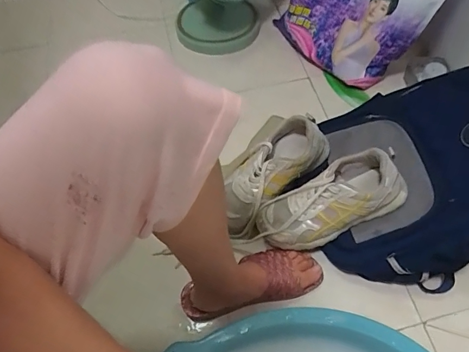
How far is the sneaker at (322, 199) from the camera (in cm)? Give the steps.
Edge pixels: (262, 237), (397, 169)
Actual size across the view ≈ 25.4 cm
Size in pixels = √((397 - 262)² + (237 - 169)²) = 151 px
Focal length ≈ 390 px
Depth = focal length · actual size / size in pixels = 390 · 25.4 / 151 = 65.6 cm
